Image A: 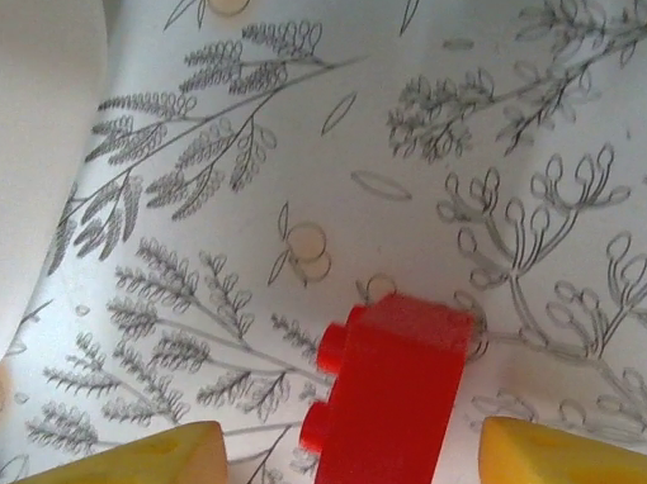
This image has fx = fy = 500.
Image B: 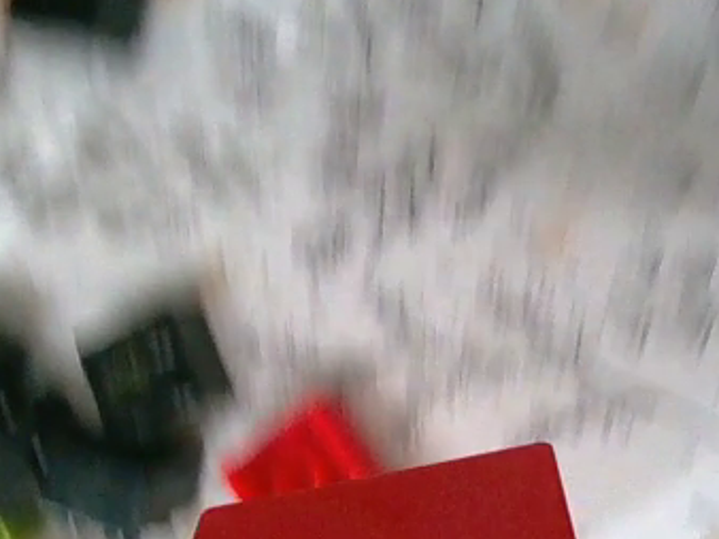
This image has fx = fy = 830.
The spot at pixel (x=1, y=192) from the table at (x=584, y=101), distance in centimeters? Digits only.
17.8
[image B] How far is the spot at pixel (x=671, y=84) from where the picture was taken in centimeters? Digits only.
20.2
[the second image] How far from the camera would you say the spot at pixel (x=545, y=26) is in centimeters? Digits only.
21.1
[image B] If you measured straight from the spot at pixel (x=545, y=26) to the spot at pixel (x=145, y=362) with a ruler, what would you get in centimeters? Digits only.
13.7
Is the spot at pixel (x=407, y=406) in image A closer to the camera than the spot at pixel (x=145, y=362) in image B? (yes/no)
yes
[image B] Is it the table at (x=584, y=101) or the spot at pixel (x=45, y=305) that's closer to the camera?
table at (x=584, y=101)
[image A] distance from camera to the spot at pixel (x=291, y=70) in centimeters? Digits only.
11.2
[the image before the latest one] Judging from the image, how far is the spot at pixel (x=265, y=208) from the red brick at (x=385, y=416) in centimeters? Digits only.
5.8
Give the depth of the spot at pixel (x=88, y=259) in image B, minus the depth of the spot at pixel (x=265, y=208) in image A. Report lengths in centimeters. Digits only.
13.5
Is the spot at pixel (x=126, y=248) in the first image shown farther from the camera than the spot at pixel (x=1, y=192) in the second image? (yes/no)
no
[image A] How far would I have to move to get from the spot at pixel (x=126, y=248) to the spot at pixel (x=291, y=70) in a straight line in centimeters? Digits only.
6.3
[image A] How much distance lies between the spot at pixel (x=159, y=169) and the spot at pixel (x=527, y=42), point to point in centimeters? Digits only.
8.9
